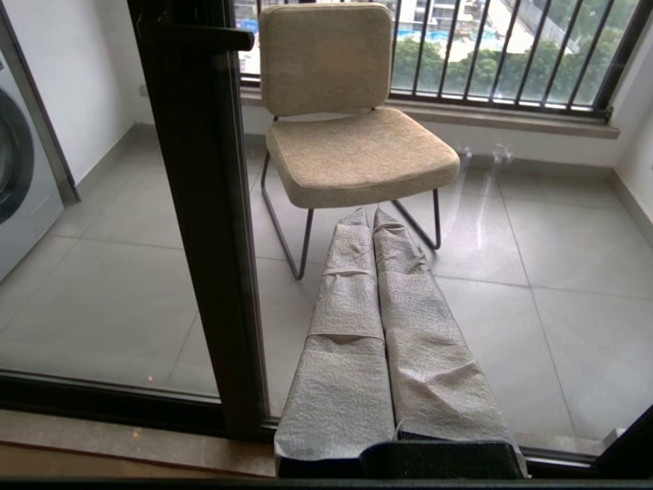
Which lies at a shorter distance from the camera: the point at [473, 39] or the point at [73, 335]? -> the point at [73, 335]
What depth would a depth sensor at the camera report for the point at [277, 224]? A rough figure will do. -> around 1.8 m
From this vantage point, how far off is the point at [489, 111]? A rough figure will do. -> around 2.1 m
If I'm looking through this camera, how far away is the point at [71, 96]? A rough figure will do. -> around 1.8 m
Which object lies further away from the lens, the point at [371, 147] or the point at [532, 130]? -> the point at [532, 130]
